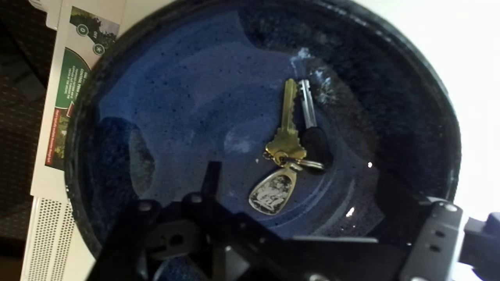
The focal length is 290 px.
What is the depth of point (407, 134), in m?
0.15
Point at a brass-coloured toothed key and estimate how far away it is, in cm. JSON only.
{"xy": [285, 143], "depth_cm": 18.2}
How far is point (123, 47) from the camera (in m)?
0.11
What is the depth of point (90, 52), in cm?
31.6
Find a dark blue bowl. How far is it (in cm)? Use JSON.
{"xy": [177, 108], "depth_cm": 16.4}
